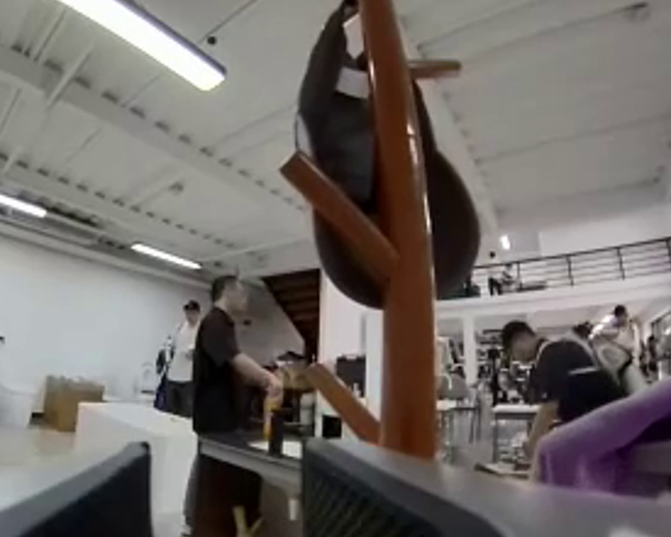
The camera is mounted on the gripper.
Query: The point at (525, 115) — depth in m? Just the number.
Result: 2.58
Query: Looking at this photo, is the point at (245, 108) or the point at (472, 57) farther from where the picture was taken?
Result: point at (245, 108)
Query: Measure the point at (10, 130) to the point at (525, 115), straight line. In m, please. Just the number.
Result: 4.12
Query: How far from the camera would you say the point at (10, 130) is in m? Just the number.
Result: 2.21
Query: Is the camera more than 5.2 m away from the point at (25, 120)?
Result: Nope
Query: What's the range from the camera to the point at (176, 142) in m? Just the number.
Result: 2.66
Query: How much distance separates the camera from the point at (328, 425) in m? Just the number.
Result: 4.00
Query: need distance the point at (472, 57) to the point at (245, 108)
In m, please. Just the number.
Result: 1.51
